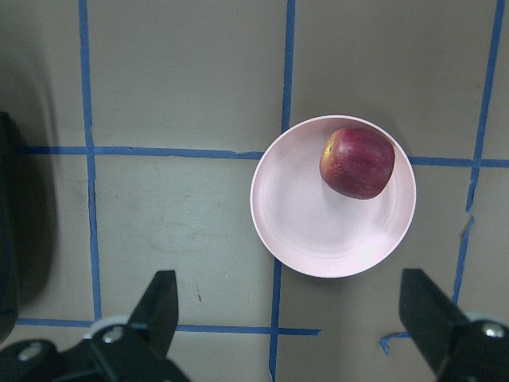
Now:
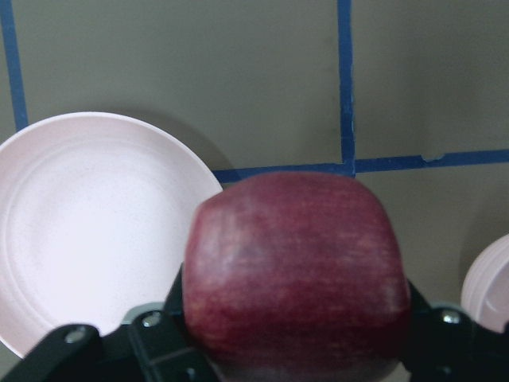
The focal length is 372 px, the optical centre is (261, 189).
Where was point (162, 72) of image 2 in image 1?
[377, 94]
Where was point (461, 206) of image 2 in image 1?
out of view
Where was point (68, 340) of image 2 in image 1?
on the gripper
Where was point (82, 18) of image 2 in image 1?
[335, 55]
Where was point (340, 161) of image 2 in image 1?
[473, 159]
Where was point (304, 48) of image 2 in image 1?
[464, 90]
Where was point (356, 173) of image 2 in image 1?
[481, 167]
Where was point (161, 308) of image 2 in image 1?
on the gripper
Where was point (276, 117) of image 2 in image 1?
[440, 128]
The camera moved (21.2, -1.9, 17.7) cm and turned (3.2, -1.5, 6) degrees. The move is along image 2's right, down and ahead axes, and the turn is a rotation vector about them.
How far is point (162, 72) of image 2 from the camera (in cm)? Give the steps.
In image 1: (377, 94)
Lens distortion: small
With the camera's turn undone = (377, 94) rotated by (-3.2, 1.5, -6) degrees = (377, 103)
Disparity in x = 377 − 162 = 215 px
Pixels from centre = 377 − 261 = 116 px
Depth = (focal length × move right − pixels from centre × move ahead) / disparity = (372 × 21.2 − 116 × 17.7) / 215 = (7886.4 − 2053.2) / 215 = 5833.2 / 215 = 27.1 cm
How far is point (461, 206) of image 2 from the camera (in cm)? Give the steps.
In image 1: out of view, so can't triangulate
Depth by eye ≈ 28.2 cm
